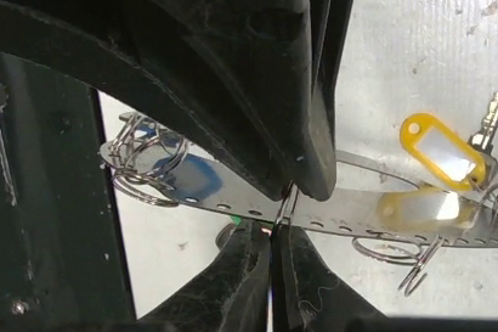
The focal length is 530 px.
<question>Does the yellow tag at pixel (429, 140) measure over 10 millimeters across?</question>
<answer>yes</answer>
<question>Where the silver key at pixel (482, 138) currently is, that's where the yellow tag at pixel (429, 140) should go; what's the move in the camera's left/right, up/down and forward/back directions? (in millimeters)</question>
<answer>right 27 millimeters, then up 1 millimeter, then back 2 millimeters</answer>
